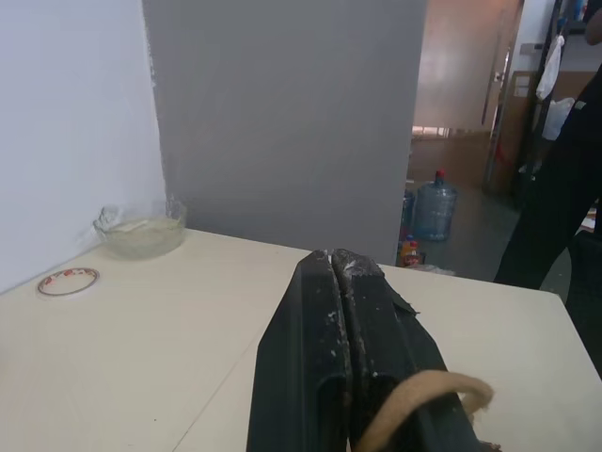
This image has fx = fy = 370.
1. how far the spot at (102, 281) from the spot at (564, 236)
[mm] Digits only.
1056
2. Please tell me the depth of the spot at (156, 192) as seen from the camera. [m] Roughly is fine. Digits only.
0.80
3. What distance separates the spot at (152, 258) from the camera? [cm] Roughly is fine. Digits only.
65
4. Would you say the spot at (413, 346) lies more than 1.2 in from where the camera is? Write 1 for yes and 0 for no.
1
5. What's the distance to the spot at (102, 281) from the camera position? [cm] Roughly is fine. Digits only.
59
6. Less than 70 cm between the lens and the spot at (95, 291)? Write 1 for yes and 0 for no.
1
